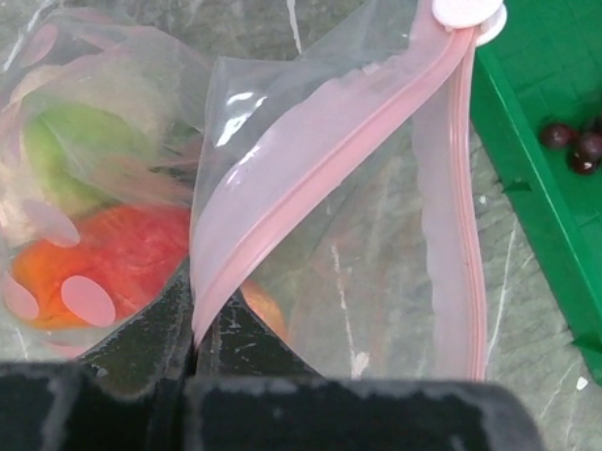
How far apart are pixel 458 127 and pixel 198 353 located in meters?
0.09

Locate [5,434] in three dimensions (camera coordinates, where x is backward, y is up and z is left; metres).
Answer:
(-0.030, -0.012, 0.017)

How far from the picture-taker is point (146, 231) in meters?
0.24

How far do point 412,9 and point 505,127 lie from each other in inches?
9.89

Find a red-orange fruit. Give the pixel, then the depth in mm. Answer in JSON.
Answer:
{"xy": [123, 256], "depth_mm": 240}

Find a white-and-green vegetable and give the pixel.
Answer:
[84,144]

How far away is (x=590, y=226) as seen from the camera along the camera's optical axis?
0.45m

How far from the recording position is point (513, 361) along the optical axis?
17.34 inches

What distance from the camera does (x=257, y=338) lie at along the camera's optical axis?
9.1 cm

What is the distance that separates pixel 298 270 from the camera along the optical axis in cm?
39.3

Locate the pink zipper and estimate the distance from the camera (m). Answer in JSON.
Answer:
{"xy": [333, 164], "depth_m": 0.115}

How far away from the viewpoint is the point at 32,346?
349 mm

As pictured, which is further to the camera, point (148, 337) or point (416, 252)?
point (416, 252)

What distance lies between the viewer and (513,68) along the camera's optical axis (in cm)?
42.4

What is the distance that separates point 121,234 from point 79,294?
1.27 inches

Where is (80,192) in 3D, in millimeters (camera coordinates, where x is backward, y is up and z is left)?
(-243, 15, 99)

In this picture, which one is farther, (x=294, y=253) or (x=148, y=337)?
(x=294, y=253)

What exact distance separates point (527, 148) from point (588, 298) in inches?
4.19

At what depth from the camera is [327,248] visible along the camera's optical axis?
0.40 meters

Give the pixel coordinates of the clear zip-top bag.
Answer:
(320, 223)

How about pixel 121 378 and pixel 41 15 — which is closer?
pixel 121 378
